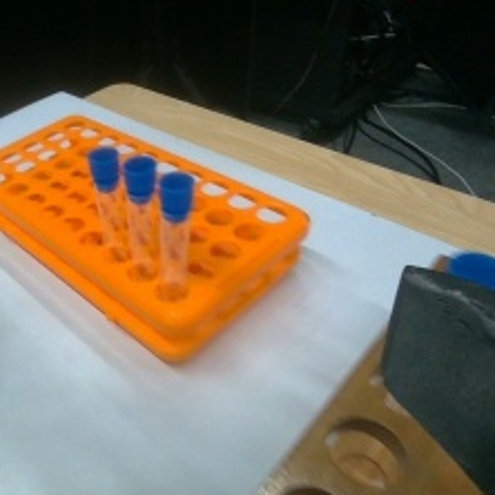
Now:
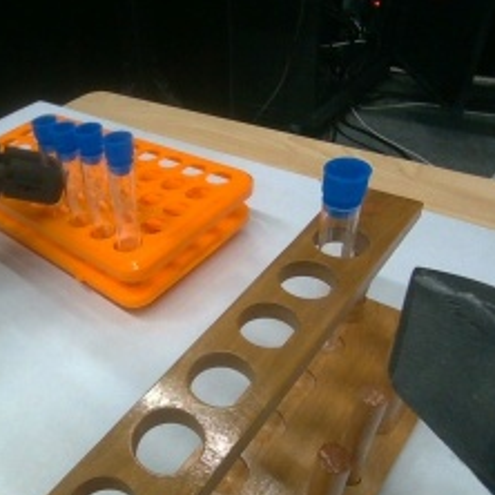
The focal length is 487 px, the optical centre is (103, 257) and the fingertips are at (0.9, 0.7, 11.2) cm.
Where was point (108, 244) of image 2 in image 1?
[149, 287]
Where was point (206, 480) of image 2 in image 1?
out of view
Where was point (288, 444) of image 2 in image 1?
out of view
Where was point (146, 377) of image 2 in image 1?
[182, 445]
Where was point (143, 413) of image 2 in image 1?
out of view
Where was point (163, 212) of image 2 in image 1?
[211, 253]
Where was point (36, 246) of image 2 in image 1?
[60, 271]
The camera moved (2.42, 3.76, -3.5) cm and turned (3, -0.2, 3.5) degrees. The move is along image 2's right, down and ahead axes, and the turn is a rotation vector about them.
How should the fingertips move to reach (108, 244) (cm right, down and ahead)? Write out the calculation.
Same point in image 1: (149, 287)
Lens distortion: small
With the camera's turn undone = (149, 287) rotated by (-3, 0.2, -3.5) degrees = (153, 310)
Shift in y = 310 − 244 = 66 px
Pixels from centre = 310 − 257 = 53 px
Depth = (focal length × move down − pixels from centre × move ahead) / shift = (487 × 3.76 − 53 × (-3.5)) / 66 = (1831.12 − (-185.5)) / 66 = 2016.62 / 66 = 30.6 cm
Right of the camera = (x − centre x) × depth / focal length = (108 − 103) × 30.6 / 487 = 0.3 cm
Down from the camera = (y − centre y) × depth / focal length = (244 − 257) × 30.6 / 487 = -0.8 cm
From the fingertips = (right, down, depth) − fingertips = (0.3, -0.8, 30.6) − (0.9, 0.7, 11.2) = (-0.6, -1.5, 19.4) cm
Between the fingers? no
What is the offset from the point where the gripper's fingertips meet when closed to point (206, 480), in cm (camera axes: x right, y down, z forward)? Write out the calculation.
Same point in image 1: out of view, so can't triangulate
Depth ≈ 14.0 cm
Right of the camera = (x − centre x) × depth / focal length = (206 − 103) × 14.0 / 487 = 3.0 cm
Down from the camera = (y − centre y) × depth / focal length = (480 − 257) × 14.0 / 487 = 6.4 cm
From the fingertips = (right, down, depth) − fingertips = (3.0, 6.4, 14.0) − (0.9, 0.7, 11.2) = (2.1, 5.7, 2.8) cm
Between the fingers? no
